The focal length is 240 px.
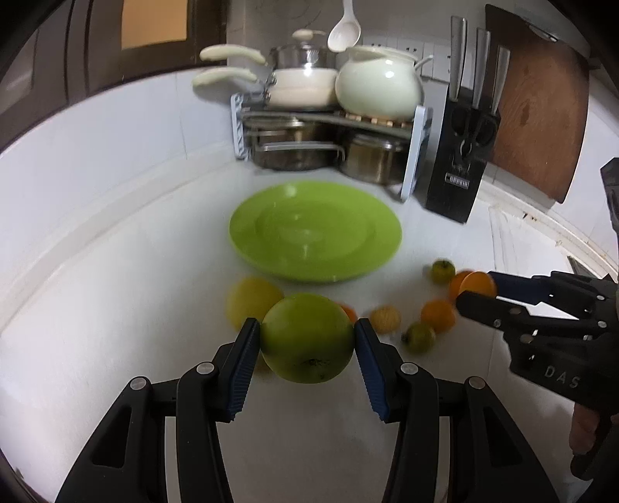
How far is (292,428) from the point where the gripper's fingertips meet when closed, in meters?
0.084

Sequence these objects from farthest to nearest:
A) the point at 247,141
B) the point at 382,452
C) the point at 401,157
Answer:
the point at 247,141
the point at 401,157
the point at 382,452

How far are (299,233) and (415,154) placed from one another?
0.213 meters

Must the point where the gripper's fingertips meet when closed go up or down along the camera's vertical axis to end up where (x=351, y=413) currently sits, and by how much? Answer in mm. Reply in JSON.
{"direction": "down", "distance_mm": 76}

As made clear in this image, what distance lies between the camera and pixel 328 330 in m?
0.104

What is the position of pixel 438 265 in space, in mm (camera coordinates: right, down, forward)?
(145, 3, 232)

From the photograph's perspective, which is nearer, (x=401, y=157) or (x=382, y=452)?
(x=382, y=452)

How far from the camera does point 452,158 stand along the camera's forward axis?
29.9 centimetres

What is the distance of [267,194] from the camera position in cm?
35.2

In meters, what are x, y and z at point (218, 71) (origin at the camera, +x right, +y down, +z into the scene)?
(-0.172, -0.369, 0.326)

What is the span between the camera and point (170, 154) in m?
0.394

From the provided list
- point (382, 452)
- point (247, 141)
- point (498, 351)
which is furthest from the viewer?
point (247, 141)

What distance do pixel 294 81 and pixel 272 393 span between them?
0.481 metres

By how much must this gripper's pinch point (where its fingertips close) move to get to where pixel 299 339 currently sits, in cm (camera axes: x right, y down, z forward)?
(-0.3, -0.1, -3.0)

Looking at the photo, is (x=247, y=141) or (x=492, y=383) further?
(x=247, y=141)

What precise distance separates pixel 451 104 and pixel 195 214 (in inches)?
16.71

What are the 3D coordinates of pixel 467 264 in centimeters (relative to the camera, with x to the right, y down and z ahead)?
(21.6, 0.3, 26.8)

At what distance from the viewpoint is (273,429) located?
5.43 inches

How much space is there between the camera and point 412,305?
222 millimetres

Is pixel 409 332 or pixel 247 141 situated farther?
pixel 247 141

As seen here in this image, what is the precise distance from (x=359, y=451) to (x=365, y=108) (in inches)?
16.65

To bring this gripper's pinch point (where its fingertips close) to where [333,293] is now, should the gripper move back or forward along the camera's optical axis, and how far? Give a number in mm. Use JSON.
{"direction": "forward", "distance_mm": 103}

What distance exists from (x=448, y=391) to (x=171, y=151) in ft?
1.763

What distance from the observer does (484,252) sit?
0.288 m

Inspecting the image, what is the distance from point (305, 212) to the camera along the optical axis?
1.109 ft

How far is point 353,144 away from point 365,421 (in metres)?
0.424

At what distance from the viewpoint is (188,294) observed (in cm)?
22.8
